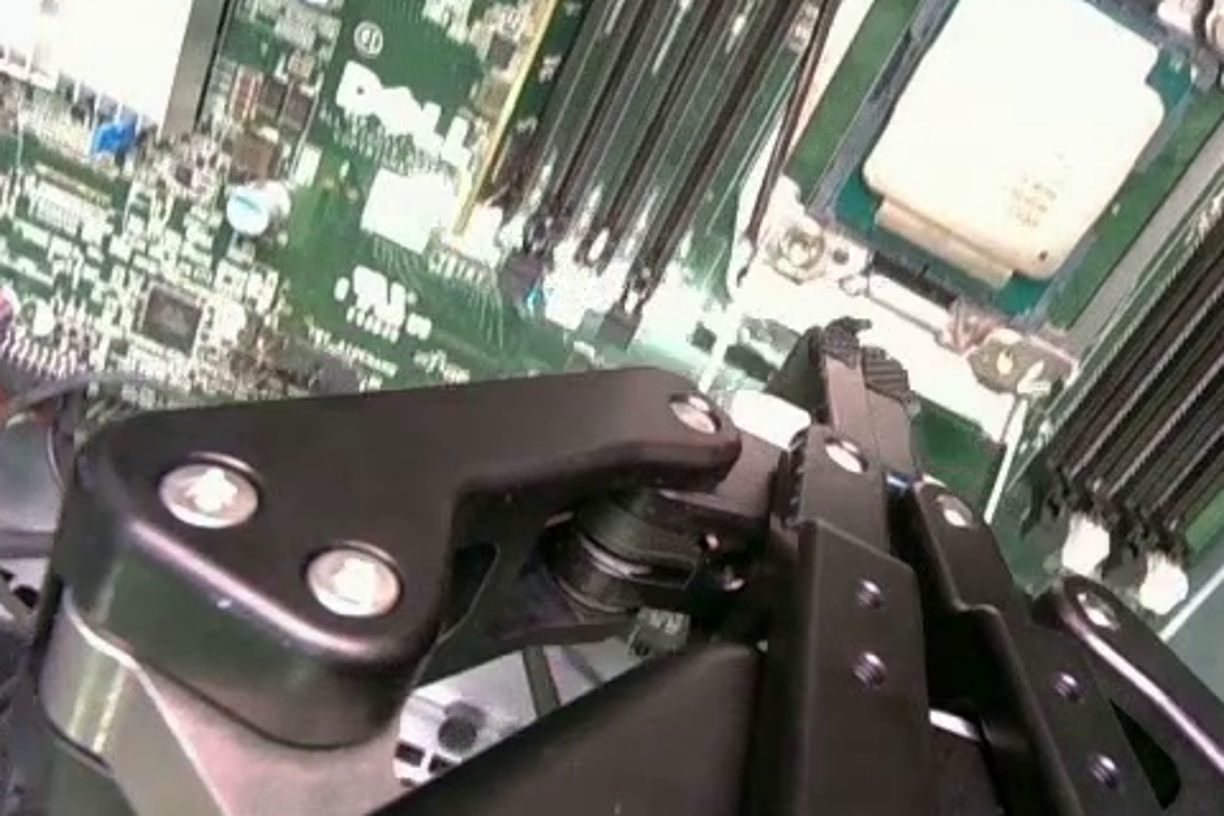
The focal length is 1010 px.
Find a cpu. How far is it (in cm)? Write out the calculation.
Pixel: (1013, 123)
Opposite edges: (933, 258), (1098, 9)
Span in pixels = sqrt((1098 - 933)**2 + (258 - 9)**2) = 299 px
Physical span ~ 5.1 cm
Distance = focal length * physical span / span in pixels = 1010 * 5.1 / 299 = 17.2 cm
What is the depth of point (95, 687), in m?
0.068
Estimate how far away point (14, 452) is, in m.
0.226
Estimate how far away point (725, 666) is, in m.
0.087
